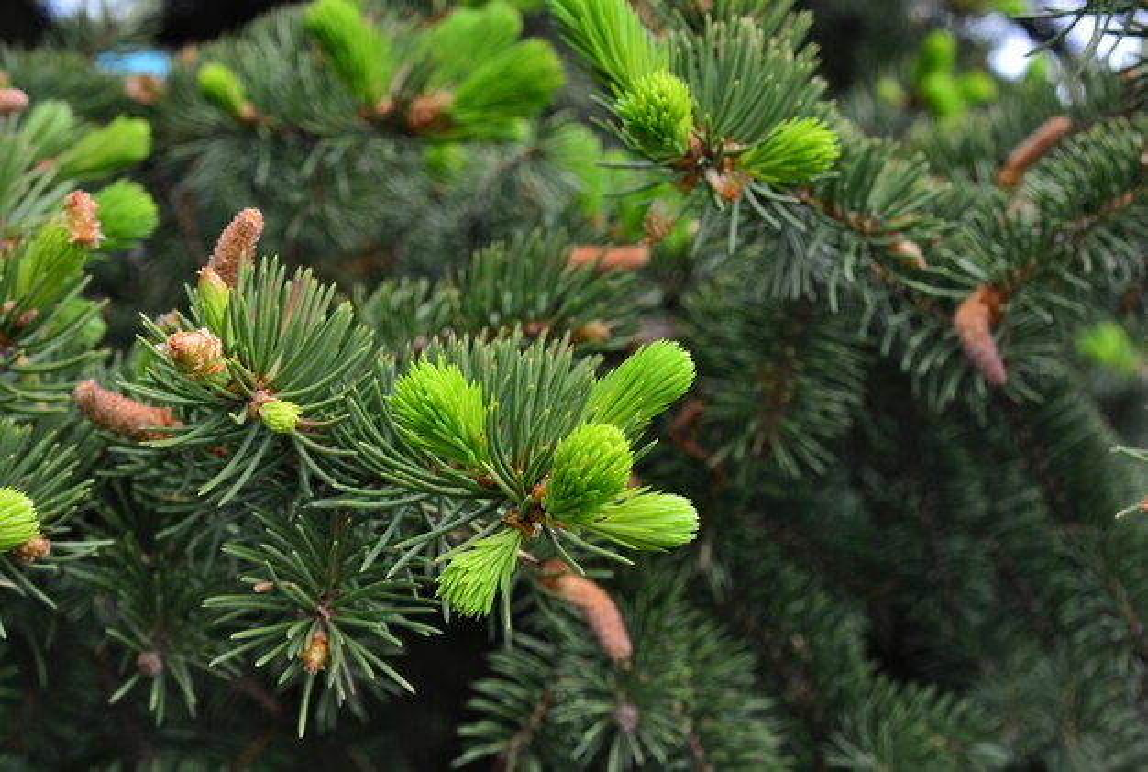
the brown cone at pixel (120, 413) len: 3 centimetres.
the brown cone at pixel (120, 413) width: 1 centimetre.
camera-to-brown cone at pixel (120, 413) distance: 41 centimetres.
